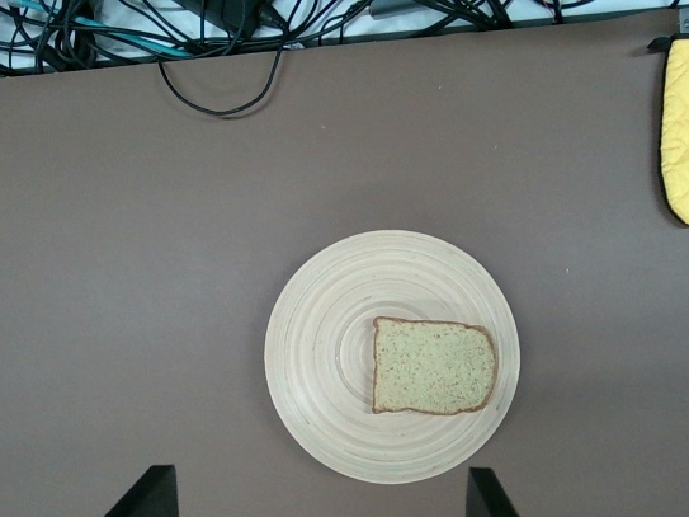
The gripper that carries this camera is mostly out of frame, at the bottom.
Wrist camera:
[request] Which way is the bread from the gripper, left or right?
A: right
B: left
[reply] A: right
[request] Does reaching the plate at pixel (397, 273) mean moving the hand left or right?
A: left
B: right
[reply] B: right
[request] Let me know the depth of the plate.
A: 59.7cm
B: 37.0cm
[reply] A: 59.7cm
[request] Please report the up or down distance, in the wrist camera image, between the gripper's pointing line and the plate.
A: down: 6.8cm
B: up: 6.8cm
[reply] B: up: 6.8cm
